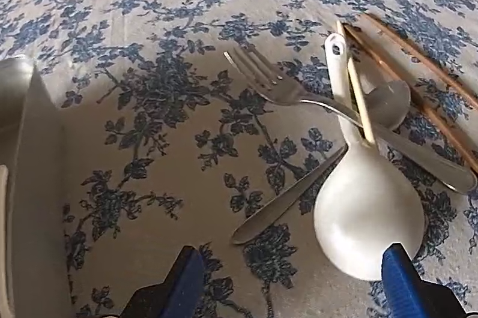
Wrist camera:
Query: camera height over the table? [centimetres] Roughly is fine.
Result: 16 centimeters
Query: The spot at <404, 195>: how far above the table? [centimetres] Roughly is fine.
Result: 2 centimeters
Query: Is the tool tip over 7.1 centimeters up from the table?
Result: no
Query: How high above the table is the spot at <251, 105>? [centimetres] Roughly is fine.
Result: 0 centimeters
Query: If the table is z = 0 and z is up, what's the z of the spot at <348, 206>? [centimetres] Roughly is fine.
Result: 2 centimeters
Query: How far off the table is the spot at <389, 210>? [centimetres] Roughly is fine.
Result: 2 centimeters
